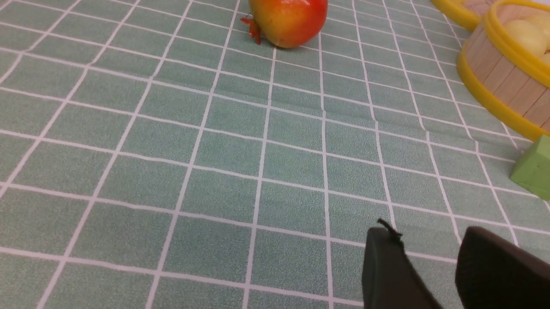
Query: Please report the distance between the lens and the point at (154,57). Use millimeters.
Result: Roughly 335 mm.
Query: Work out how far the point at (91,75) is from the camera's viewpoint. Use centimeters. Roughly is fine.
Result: It's about 30 cm away.
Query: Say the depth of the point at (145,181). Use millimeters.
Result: 245 mm or so.
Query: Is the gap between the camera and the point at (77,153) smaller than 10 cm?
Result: No.
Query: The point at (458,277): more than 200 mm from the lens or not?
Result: No.
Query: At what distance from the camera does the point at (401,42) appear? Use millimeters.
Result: Estimated at 474 mm.
